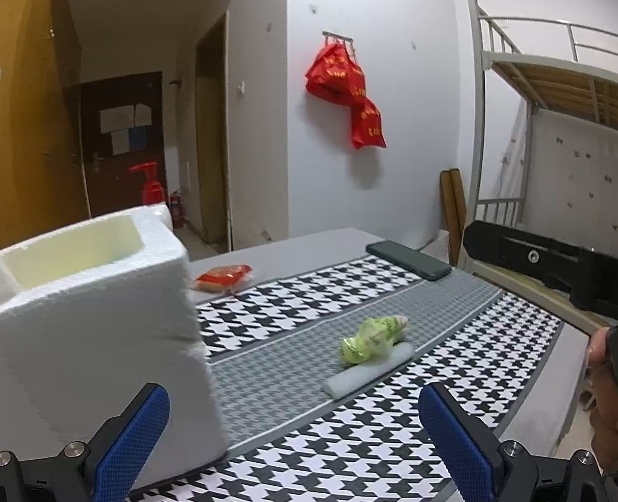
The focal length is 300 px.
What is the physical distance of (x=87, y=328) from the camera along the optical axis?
0.10 m

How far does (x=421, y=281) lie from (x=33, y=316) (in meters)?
0.49

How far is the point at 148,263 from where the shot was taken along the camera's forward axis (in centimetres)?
12.0

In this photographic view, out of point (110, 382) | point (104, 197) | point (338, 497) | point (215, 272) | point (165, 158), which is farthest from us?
point (165, 158)

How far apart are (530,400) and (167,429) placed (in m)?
0.33

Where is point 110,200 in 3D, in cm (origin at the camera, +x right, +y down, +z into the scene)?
(-237.6, -71.1, 306.9)

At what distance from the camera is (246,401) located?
0.783 feet

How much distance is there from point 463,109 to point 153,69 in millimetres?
3381

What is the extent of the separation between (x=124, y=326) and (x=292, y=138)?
1393mm

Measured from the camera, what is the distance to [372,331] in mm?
277

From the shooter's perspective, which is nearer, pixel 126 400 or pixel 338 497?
pixel 126 400

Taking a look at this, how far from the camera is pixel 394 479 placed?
0.540 feet

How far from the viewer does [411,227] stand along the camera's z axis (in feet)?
6.87

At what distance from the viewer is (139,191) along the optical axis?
10.713 feet

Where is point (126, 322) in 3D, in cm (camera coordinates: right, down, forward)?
(-8.3, 3.0, 11.7)

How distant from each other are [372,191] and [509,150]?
3.975 ft

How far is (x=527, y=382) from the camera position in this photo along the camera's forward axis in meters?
0.25

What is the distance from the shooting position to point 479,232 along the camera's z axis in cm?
12.4

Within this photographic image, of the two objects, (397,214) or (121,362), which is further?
(397,214)

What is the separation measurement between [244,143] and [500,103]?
6.265 ft

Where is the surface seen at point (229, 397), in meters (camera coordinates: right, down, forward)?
(-0.071, 0.131, 0.241)

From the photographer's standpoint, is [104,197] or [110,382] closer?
[110,382]

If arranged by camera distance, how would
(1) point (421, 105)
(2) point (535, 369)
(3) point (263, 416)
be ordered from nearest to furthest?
(3) point (263, 416) < (2) point (535, 369) < (1) point (421, 105)
